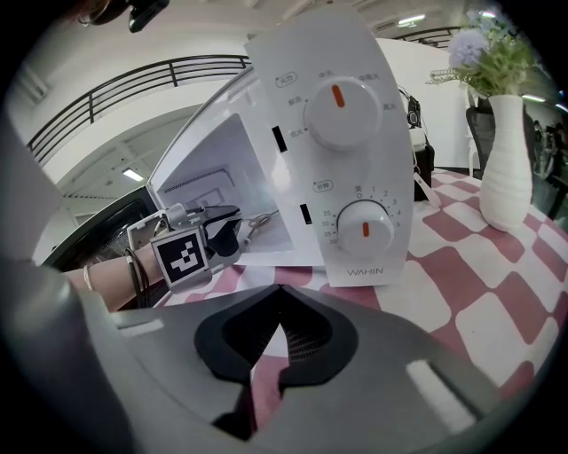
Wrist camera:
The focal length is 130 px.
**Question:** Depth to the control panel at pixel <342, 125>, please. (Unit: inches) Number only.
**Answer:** 2.2

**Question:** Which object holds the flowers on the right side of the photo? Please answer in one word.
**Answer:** Vase

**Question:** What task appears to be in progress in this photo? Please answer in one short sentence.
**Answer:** A hand-held gripper appears to be reaching into a microwave to place or retrieve an item.

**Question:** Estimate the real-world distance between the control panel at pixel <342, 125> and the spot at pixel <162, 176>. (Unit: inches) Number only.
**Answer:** 11.7

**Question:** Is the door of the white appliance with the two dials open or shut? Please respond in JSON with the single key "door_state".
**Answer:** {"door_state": "open"}

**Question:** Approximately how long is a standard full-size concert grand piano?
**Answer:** About 2.7 metres (9 feet)

